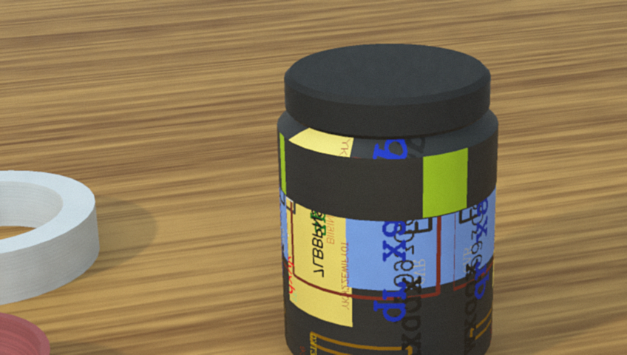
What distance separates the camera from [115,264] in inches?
21.94

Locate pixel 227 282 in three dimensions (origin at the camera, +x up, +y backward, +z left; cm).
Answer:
(-4.7, -53.6, 3.8)

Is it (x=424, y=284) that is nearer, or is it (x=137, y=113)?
(x=424, y=284)

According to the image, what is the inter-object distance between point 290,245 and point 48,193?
7.32 inches

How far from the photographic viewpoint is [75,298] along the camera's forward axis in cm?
52.6

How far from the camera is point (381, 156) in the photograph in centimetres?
40.9

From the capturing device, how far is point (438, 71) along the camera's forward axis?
43.4 cm

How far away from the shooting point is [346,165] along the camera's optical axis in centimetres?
41.2

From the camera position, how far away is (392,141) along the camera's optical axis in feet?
1.347

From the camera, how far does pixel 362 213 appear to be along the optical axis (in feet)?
1.367

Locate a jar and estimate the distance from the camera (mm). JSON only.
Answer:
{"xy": [387, 202], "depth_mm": 414}

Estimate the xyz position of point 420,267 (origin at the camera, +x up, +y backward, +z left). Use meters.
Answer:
(-0.032, -0.424, -0.038)

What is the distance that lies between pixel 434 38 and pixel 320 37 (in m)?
0.088

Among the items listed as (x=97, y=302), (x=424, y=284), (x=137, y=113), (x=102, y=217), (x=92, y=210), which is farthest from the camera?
(x=137, y=113)

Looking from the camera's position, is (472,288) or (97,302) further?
(97,302)

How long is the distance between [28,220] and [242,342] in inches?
6.57

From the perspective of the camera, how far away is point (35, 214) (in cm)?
59.7

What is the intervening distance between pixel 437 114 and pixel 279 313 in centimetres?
13.9
